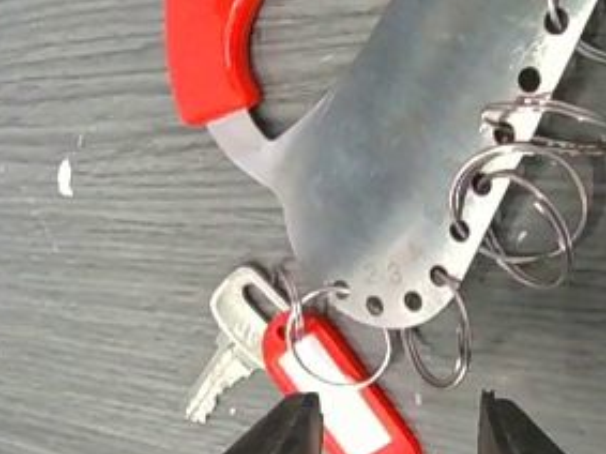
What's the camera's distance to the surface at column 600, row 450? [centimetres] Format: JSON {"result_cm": 15.0}
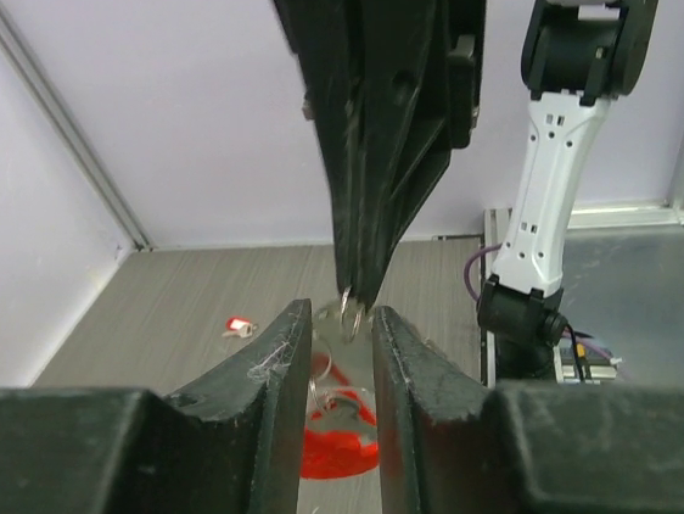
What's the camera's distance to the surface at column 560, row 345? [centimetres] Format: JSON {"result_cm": 59.7}
